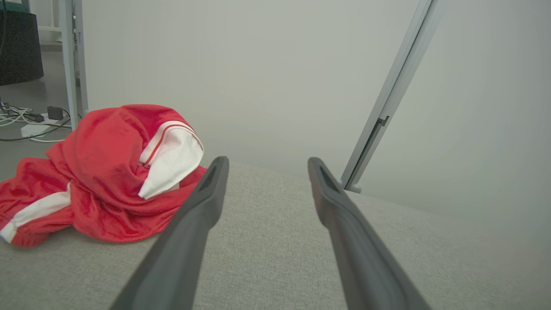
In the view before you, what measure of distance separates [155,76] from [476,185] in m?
1.147

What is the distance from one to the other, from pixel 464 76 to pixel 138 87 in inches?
39.92

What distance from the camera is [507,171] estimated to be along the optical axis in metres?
0.675

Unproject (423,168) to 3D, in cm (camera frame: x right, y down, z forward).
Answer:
(49.9, 5.9, 70.8)

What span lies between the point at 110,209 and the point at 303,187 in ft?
1.024

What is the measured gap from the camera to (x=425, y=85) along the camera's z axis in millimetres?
608

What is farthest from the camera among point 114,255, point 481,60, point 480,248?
point 481,60

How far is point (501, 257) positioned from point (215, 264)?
0.523 m

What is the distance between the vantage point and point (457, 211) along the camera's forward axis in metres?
0.754

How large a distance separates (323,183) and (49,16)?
3.667 metres

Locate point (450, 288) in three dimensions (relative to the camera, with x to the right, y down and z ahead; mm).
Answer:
(237, 187, 275)

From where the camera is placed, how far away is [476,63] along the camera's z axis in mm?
570

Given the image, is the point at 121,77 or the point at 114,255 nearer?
the point at 114,255

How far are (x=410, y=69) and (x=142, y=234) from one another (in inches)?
28.71

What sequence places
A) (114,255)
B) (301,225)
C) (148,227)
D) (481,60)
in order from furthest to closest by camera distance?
(481,60)
(301,225)
(148,227)
(114,255)

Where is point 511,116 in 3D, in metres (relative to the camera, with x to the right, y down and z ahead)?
(0.719, -0.105, 0.610)

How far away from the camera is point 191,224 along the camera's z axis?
71 mm

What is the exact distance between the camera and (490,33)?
537mm

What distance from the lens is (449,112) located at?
2.062 feet

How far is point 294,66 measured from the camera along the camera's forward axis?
0.627 metres

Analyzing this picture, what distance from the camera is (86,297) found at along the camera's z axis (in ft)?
0.580

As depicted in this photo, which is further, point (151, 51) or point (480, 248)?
point (151, 51)
